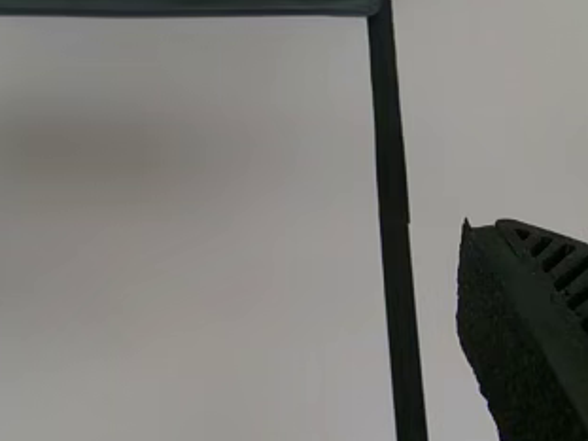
**Question:** How much distance separates the camera from the spot at (275, 307) (centimetres)?
**Answer:** 44.7 centimeters

**Question:** Please identify which of the spot at (225, 438) and the spot at (316, 72) is nearest the camera.
**Answer:** the spot at (225, 438)

**Question:** depth of the spot at (227, 218)
Report lengths in centimetres.
**Answer:** 46.6 centimeters

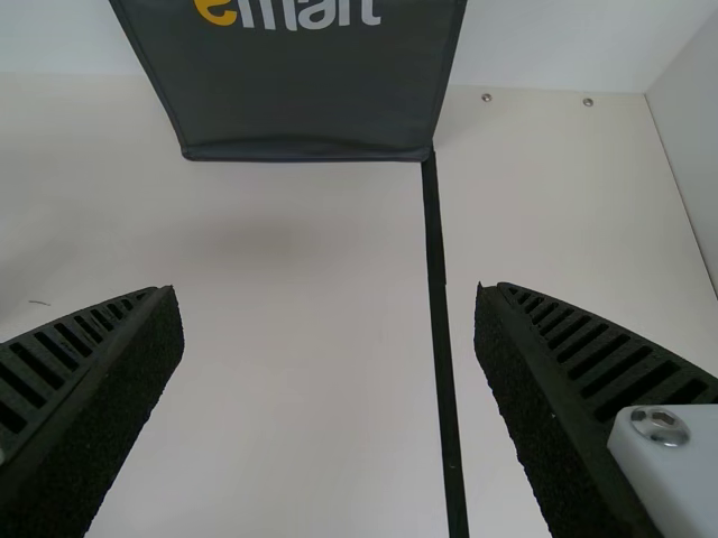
**Question:** How much distance separates the camera from the spot at (19, 426) (centimetres)?
**Answer:** 6.9 centimeters

**Question:** Please identify which of the spot at (132, 177) and the spot at (645, 436) is nearest the camera.
**Answer:** the spot at (645, 436)

**Question:** depth of the spot at (609, 28)
Report lengths in centimetres.
**Answer:** 52.0 centimeters

